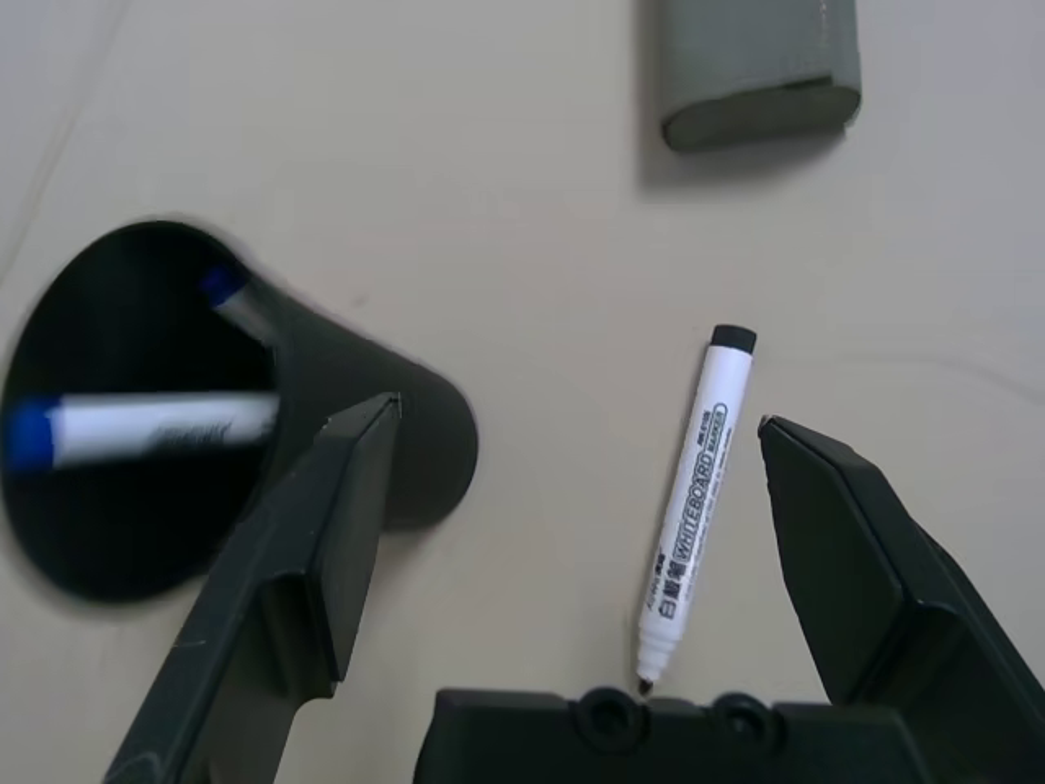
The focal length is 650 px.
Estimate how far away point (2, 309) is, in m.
0.352
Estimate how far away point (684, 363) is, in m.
0.223
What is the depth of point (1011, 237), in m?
0.196
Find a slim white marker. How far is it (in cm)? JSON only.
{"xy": [727, 363], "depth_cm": 20.6}
